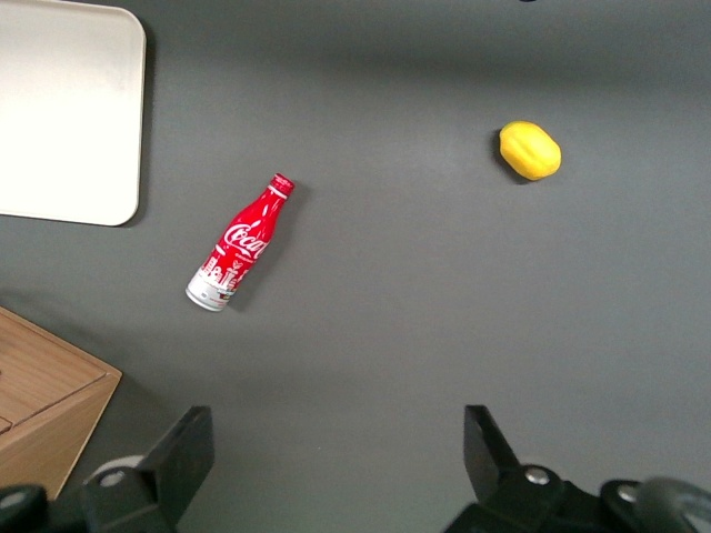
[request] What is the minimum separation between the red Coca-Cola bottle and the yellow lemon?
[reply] 10.0 inches.
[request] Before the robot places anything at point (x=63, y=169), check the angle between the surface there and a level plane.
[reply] 0 degrees.
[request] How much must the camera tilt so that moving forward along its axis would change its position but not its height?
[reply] 84 degrees.
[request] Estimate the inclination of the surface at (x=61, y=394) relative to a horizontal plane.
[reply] 89 degrees.
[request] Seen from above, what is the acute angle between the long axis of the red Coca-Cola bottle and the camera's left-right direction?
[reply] 53 degrees.
